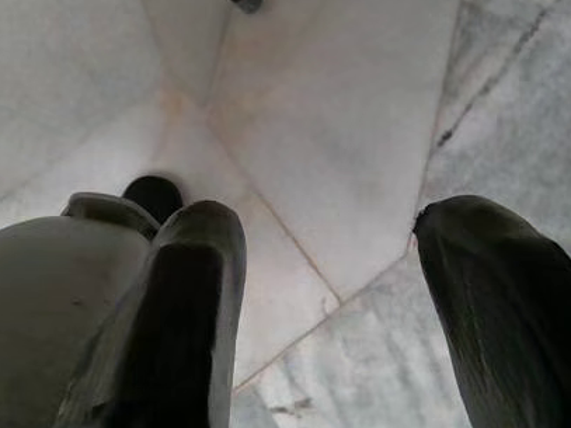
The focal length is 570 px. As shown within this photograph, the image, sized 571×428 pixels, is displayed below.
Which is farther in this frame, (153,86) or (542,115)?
(542,115)

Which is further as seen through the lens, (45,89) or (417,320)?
(417,320)

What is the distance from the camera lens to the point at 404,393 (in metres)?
0.68

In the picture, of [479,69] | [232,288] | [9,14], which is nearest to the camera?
[232,288]

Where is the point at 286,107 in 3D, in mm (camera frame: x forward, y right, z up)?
(613, 1, 117)

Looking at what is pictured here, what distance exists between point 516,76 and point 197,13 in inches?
14.48

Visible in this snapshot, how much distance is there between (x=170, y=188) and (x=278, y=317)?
18.6cm

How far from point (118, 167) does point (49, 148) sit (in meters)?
0.07

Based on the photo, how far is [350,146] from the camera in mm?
629

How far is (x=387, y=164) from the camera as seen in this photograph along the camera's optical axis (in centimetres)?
63.8

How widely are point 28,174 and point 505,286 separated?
0.59 meters

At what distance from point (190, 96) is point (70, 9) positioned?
0.505 ft

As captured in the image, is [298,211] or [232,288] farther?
[298,211]

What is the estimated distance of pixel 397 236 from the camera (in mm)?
650

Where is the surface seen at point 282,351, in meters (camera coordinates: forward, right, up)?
(0.646, -0.004, -0.151)

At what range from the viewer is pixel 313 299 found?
2.112 ft

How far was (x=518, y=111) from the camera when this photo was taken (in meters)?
0.66

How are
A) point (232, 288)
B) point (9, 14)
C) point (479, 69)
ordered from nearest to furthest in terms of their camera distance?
point (232, 288) → point (9, 14) → point (479, 69)

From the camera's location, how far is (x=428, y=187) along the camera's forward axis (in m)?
0.65

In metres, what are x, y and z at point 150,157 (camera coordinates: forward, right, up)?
(0.597, -0.144, 0.060)

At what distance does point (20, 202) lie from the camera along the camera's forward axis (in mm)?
582

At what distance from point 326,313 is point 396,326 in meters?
0.08

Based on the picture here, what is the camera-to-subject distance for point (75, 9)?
0.57m
